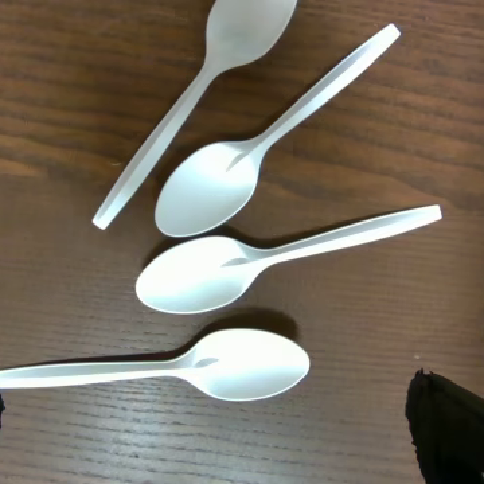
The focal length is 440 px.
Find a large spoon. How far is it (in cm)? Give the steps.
Location: (242, 365)
Opposite edges: (41, 365), (308, 365)
Apparent size = 308 - 41 = 267 px
True size ≈ 14.0 cm
Depth = focal length × true size / apparent size = 440 × 14.0 / 267 = 23.1 cm
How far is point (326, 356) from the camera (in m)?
0.236
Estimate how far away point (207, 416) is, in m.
0.234
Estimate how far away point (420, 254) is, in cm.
23.8
